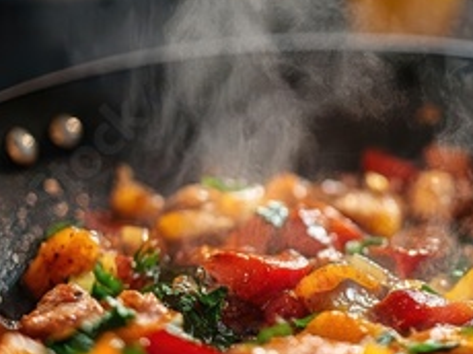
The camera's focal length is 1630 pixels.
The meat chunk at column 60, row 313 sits 495 mm from the camera.
